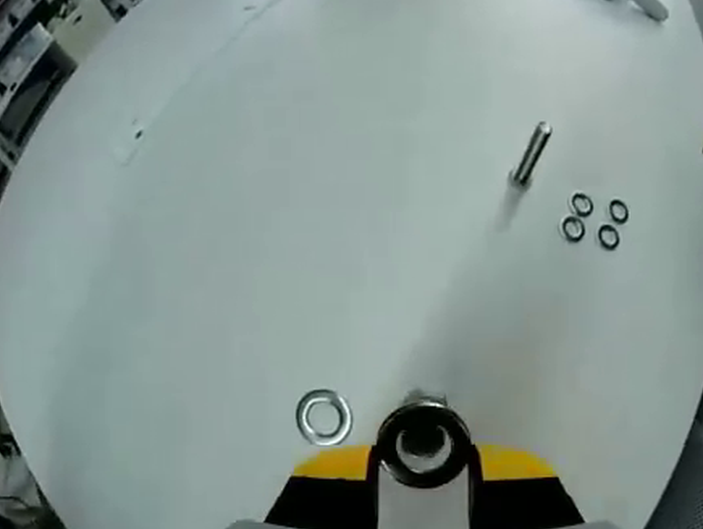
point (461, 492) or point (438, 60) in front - point (461, 492)
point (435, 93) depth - 25.1 cm
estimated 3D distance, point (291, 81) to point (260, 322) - 21.9 cm
